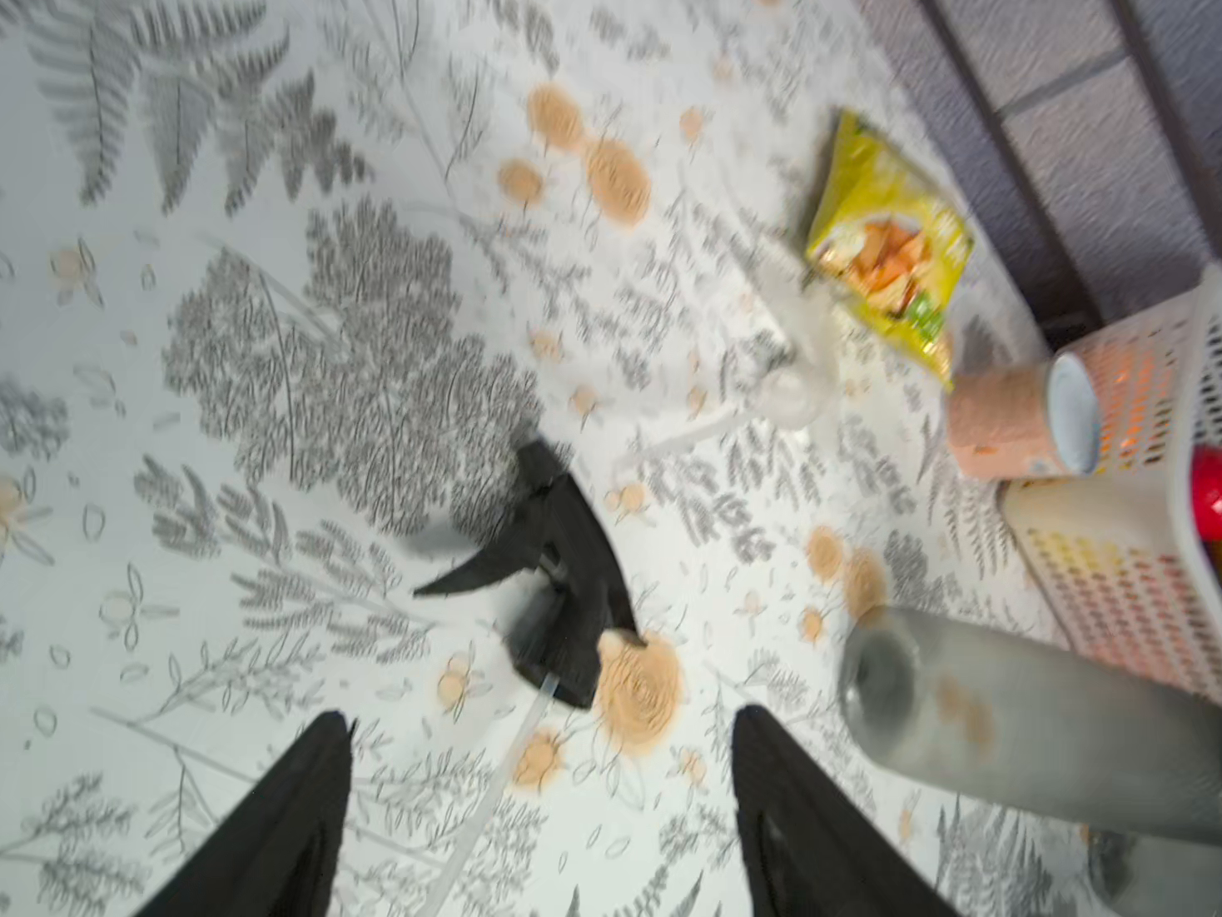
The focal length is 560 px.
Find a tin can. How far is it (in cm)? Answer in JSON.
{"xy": [1022, 415], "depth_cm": 35.2}
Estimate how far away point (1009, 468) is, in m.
0.372
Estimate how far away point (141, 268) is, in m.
0.172
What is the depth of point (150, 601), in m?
0.163
